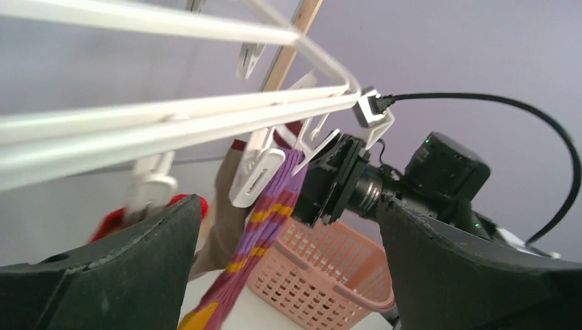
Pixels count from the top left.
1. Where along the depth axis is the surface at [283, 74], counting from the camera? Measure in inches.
It's about 20.3 inches away.
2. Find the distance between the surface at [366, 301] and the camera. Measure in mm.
The surface at [366, 301] sits about 523 millimetres away.
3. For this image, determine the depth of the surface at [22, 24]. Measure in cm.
46.0 centimetres, roughly.
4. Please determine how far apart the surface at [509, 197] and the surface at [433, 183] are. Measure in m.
I'd say 0.504 metres.
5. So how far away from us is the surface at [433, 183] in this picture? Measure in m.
Its depth is about 0.303 metres.
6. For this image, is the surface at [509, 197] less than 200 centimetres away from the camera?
yep
